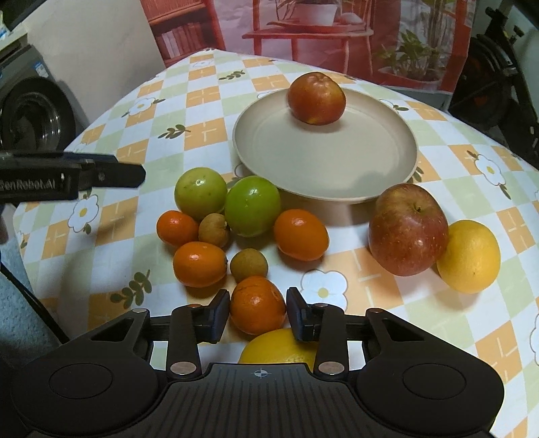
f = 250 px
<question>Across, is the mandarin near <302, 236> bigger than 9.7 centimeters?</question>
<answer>no</answer>
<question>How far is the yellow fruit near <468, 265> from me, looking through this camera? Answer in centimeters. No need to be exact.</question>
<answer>13 centimeters</answer>
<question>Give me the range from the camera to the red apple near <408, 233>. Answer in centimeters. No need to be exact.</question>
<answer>14 centimeters</answer>
